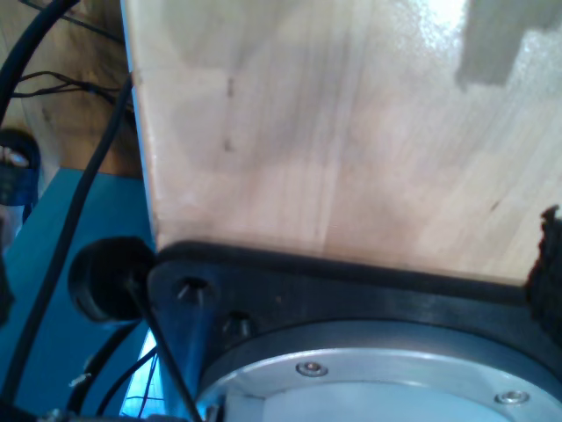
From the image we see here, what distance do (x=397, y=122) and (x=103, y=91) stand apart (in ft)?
3.320

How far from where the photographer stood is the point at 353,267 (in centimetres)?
13.1

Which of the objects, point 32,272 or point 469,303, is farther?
point 32,272

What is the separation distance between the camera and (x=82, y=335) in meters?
0.839

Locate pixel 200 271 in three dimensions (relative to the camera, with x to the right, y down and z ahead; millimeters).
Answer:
(-19, 14, 132)

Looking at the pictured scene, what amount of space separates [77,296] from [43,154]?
112.3cm

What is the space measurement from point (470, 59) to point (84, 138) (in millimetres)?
1121

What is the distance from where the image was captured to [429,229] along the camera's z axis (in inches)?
4.72

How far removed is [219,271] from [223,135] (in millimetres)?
37

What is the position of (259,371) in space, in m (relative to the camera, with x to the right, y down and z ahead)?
(-0.005, 0.043, 0.146)

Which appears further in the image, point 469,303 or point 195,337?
point 195,337

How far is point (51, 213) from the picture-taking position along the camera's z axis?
3.376ft

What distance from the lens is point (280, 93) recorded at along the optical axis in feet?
0.329

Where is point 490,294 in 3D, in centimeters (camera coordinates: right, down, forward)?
(5.0, 1.9, 12.8)

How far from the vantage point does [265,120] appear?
0.105m

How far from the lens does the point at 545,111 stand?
9.6 centimetres

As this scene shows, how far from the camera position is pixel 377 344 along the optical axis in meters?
0.132

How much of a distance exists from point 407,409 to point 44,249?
937 mm

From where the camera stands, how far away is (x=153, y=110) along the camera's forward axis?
10.7 centimetres

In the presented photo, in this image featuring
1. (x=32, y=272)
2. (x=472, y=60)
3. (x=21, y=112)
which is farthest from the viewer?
(x=21, y=112)

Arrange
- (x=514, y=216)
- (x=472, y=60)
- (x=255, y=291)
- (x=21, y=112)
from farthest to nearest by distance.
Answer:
(x=21, y=112) → (x=255, y=291) → (x=514, y=216) → (x=472, y=60)

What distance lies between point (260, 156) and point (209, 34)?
27 millimetres

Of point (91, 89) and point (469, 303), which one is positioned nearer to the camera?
point (469, 303)
